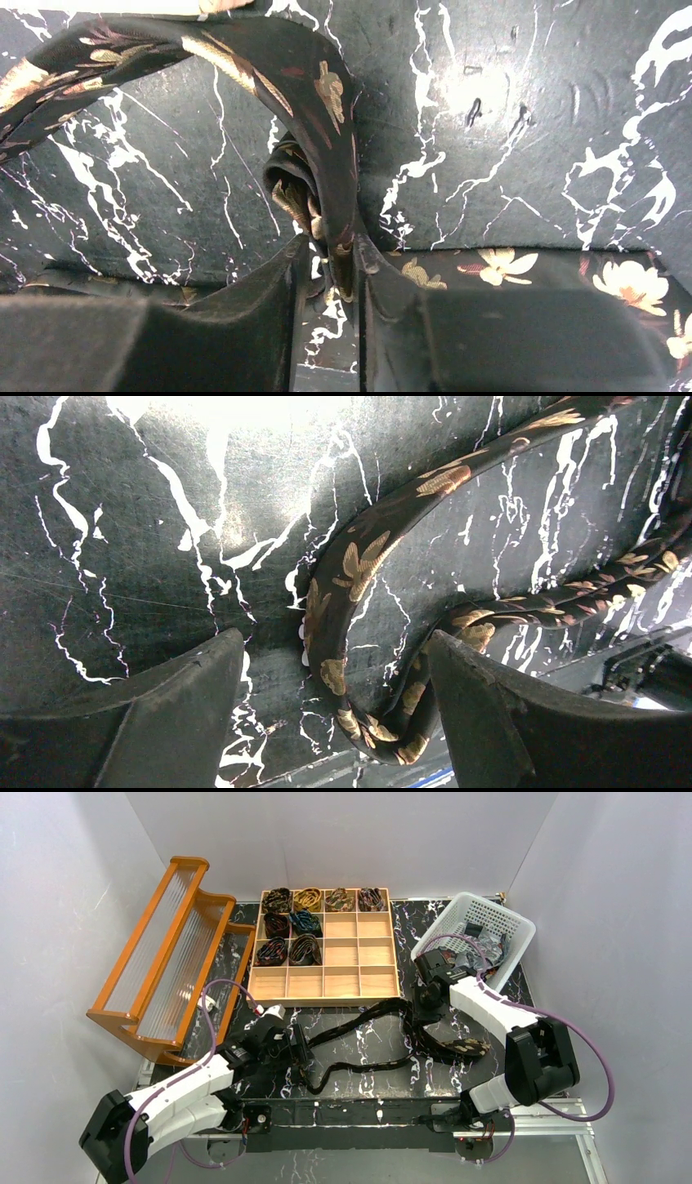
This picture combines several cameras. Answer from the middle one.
What's the distance to the point at (233, 422) from the camera position? 0.119 meters.
Estimate how far from the lens the point at (59, 558) is. 0.110 meters.
How far is it from the point at (345, 739) over to the point at (59, 558)? 0.167 meters.
What's the distance from my viewpoint to the point at (33, 492)? 0.101 meters.
Camera distance of the point at (345, 739)? 0.210 meters.
